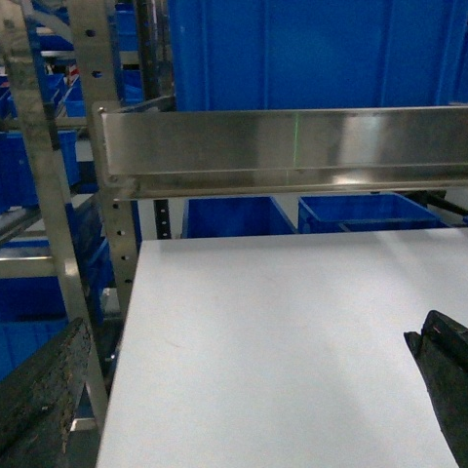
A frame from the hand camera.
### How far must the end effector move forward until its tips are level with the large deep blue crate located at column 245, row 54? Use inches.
15.7

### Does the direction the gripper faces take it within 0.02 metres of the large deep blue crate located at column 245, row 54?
Nope

